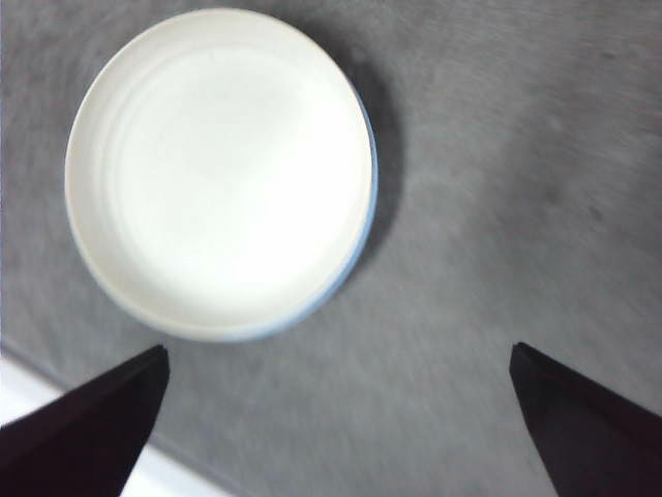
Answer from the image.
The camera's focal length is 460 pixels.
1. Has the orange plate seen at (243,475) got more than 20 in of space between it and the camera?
There isn't an orange plate in this view.
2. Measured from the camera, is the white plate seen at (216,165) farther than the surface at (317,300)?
Yes.
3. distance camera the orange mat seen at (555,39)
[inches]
I can't answer that: there isn't an orange mat in the photo.
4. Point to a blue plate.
(364,185)
